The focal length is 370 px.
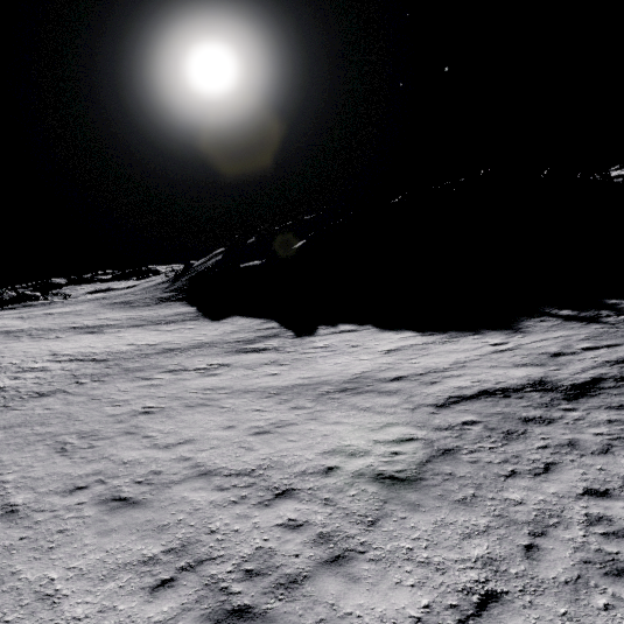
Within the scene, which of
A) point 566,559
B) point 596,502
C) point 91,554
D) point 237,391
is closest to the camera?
point 566,559

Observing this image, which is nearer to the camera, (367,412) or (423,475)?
(423,475)

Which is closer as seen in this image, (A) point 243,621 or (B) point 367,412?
(A) point 243,621

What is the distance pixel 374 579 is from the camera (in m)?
5.96

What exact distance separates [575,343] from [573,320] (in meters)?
3.52

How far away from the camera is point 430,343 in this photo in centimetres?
1891

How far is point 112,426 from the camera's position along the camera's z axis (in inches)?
490

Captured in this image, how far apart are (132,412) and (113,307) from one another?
46.6 metres

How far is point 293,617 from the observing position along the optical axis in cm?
540

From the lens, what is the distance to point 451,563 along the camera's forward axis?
617 cm

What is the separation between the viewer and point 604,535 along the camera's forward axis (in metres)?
6.44

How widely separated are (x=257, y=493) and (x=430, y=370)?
933 centimetres

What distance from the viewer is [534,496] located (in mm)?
7578

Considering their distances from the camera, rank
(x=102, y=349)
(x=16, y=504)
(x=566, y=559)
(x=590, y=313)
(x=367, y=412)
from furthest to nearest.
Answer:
(x=102, y=349), (x=590, y=313), (x=367, y=412), (x=16, y=504), (x=566, y=559)

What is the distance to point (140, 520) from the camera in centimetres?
759

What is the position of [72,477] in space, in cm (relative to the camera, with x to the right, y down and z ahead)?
(-591, 408, 933)

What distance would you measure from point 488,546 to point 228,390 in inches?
438

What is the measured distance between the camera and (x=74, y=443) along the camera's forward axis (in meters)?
11.3

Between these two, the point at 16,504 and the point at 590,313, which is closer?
the point at 16,504

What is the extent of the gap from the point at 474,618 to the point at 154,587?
4683 millimetres

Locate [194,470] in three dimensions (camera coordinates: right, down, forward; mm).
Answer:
(-2917, 3904, 9370)

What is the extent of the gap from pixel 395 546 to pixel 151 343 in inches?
955

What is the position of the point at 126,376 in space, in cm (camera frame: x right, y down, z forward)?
(-927, 320, 1863)
